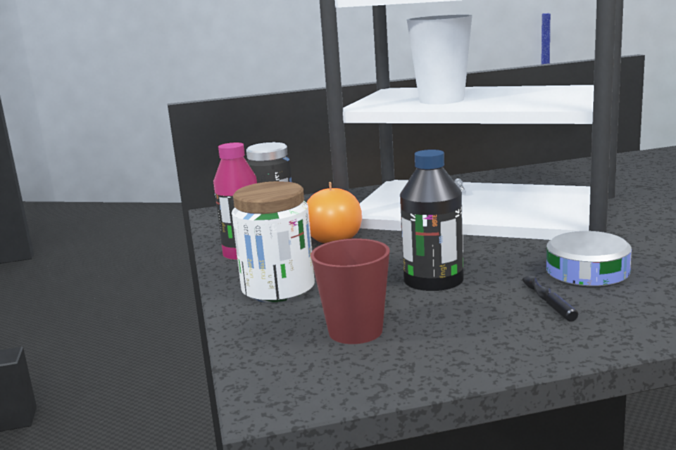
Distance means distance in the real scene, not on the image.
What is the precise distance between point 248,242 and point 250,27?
11.700 feet

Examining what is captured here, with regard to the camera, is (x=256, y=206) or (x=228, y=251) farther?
(x=228, y=251)

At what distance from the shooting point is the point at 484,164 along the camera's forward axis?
150.3 centimetres

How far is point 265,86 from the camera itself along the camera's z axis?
13.880ft

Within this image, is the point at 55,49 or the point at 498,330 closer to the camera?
the point at 498,330

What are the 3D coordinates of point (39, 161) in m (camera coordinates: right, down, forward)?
(-1.890, -0.404, 4.787)

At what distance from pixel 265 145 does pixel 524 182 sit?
40.2 cm

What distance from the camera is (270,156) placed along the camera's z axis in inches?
40.93

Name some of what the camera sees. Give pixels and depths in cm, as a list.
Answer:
- bottle (432,226): 77.1 cm
- jar (272,241): 76.8 cm

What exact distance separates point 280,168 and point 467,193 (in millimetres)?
268

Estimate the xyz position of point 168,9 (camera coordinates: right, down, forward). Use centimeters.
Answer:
(-94.9, -121.0, 423.3)

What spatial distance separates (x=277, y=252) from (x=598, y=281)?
32.7cm

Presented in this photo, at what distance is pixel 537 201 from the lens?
1.017 meters

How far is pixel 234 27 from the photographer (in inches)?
164.00

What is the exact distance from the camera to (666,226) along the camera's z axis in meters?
0.928

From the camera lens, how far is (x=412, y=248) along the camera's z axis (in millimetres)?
788

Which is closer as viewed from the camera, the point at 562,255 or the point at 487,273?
the point at 562,255

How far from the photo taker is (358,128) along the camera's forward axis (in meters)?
1.422
